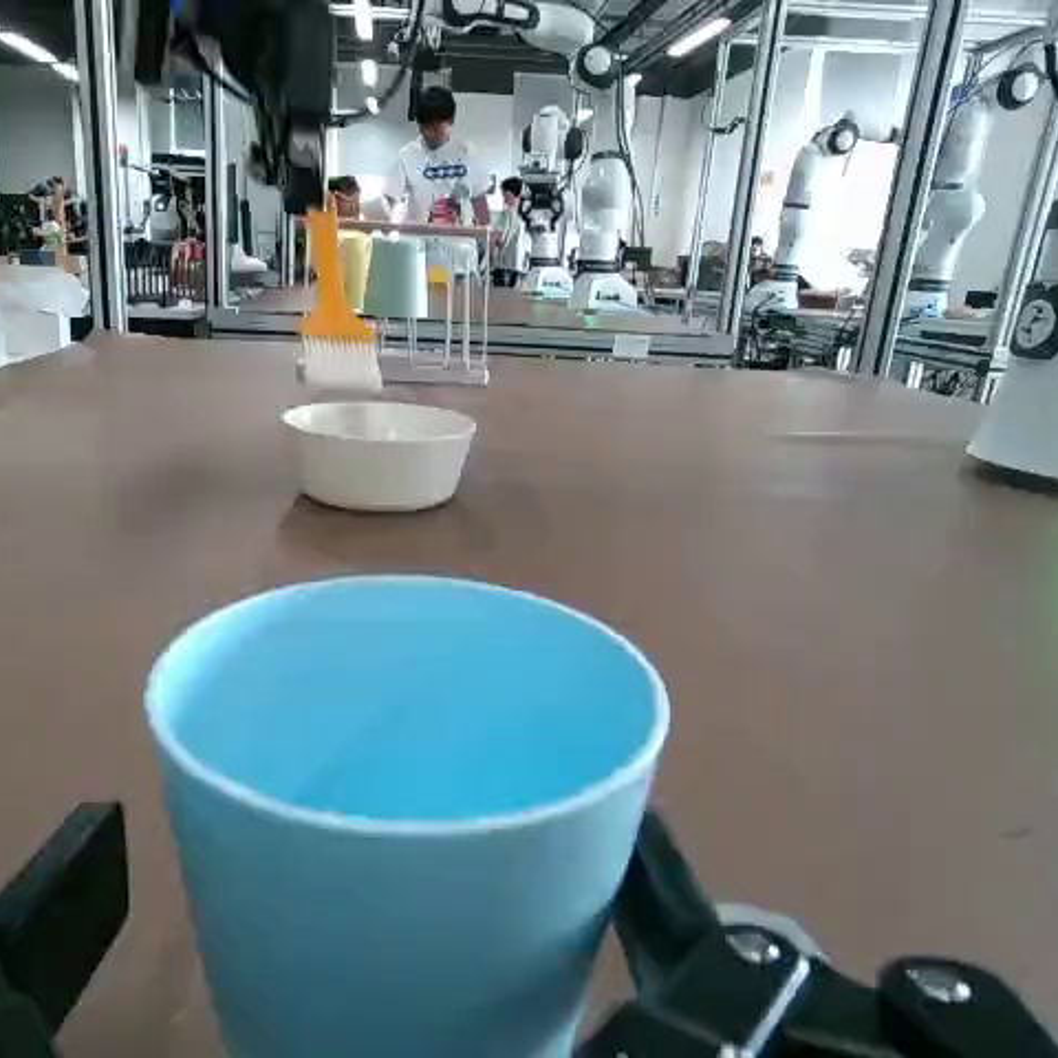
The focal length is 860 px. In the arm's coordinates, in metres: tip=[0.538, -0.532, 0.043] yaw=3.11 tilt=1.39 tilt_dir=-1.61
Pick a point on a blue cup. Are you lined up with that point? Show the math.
Blue cup: at (382, 937)
Where the gripper would land, going straight down: (370, 1020)
Gap right in the picture ≈ 0.004 m
Gap up in the picture ≈ -0.050 m, ignoring height (the point only appears above the landing spot because of the viewpoint)
Picture right, in the arm's axes = (cos(yaw), sin(yaw)) = (cos(3.11), sin(3.11)) = (-1.000, 0.032)
Picture up, in the arm's axes = (-sin(yaw), cos(yaw)) = (-0.032, -1.000)
Move = gap right * picture right + gap up * picture up = 0.004 * (-1.000, 0.032) + (-0.050) * (-0.032, -1.000) = (-0.002, 0.050) m
New position = tip + move = (0.538, -0.532) + (-0.002, 0.050) = (0.536, -0.482) m
Length of the move = sqrt((-0.002)^2 + 0.050^2) = 0.050 m
Lined up (within 0.02 m)? 0.050 >= 0.02, so no
